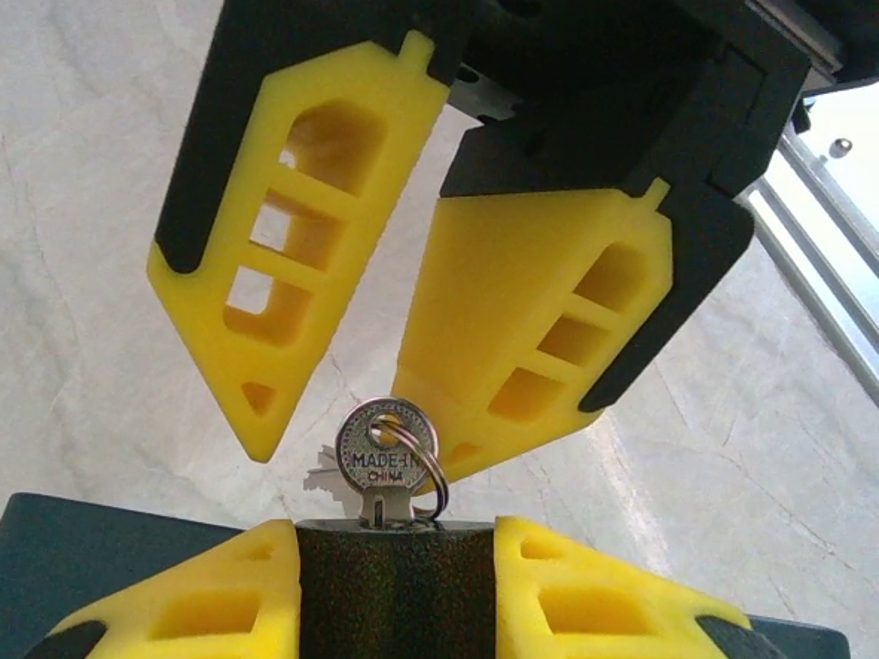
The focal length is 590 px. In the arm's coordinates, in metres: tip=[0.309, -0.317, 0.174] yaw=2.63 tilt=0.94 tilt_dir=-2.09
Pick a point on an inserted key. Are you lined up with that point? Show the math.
Inserted key: pixel (385, 454)
Going straight down, the gripper lands at: (399, 557)
Error right in the image: about -0.002 m
Error up in the image: about 0.015 m
Image right, in the arm's axes = (cos(yaw), sin(yaw)) = (cos(2.63), sin(2.63)) = (-0.872, 0.490)
Image up, in the arm's axes = (-sin(yaw), cos(yaw)) = (-0.490, -0.872)
Move = error right * image right + error up * image up = -0.002 * (-0.872, 0.490) + 0.015 * (-0.490, -0.872) = (-0.006, -0.014) m
Target = tip + move = (0.309, -0.317) + (-0.006, -0.014) = (0.303, -0.331) m
Length of the move = sqrt((-0.006)^2 + (-0.014)^2) = 0.015 m
Lined up (within 0.02 m)? 0.015 < 0.02, so yes
